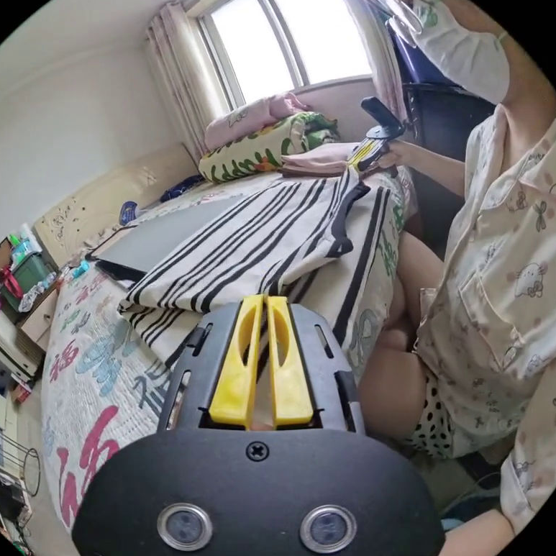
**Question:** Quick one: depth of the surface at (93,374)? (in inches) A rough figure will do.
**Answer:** 12in.

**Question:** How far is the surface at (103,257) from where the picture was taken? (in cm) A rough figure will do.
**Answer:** 128cm.

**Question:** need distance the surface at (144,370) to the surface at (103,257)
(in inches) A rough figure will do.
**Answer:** 62in.

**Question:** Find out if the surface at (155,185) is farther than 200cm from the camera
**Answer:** Yep.

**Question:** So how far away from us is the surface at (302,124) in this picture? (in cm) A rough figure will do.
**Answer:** 136cm.

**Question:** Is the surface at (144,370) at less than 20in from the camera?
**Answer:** Yep.

